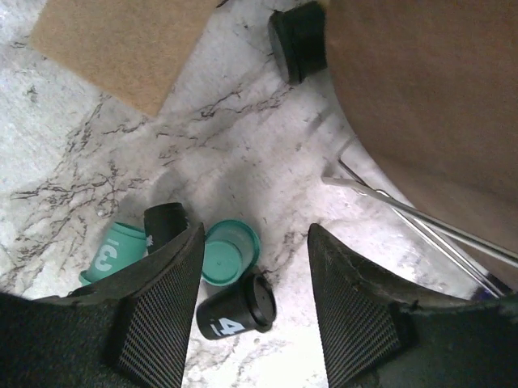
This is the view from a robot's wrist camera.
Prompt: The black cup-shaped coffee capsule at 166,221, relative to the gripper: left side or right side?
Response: Left

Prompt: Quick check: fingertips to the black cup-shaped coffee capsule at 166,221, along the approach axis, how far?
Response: Roughly 26 mm

